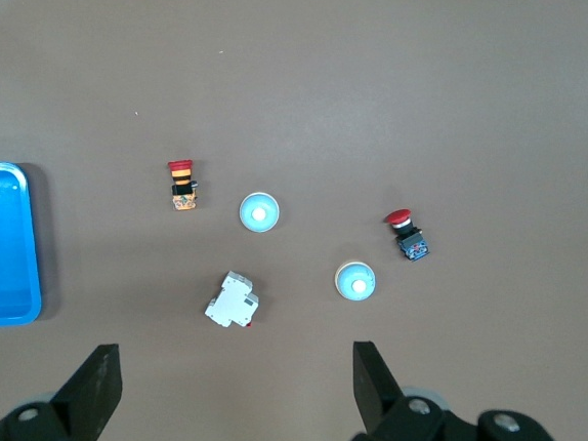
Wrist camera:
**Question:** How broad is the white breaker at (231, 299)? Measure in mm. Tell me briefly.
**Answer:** Measured across, the white breaker at (231, 299) comes to 64 millimeters.

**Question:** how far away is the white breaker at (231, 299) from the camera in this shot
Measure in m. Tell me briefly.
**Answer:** The z-distance from the camera to the white breaker at (231, 299) is 0.628 meters.

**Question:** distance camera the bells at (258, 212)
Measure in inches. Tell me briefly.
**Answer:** In this image, the depth of the bells at (258, 212) is roughly 24.3 inches.

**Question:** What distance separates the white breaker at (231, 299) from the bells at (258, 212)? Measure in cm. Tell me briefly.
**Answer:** Going straight from the white breaker at (231, 299) to the bells at (258, 212) covers 14.5 centimeters.

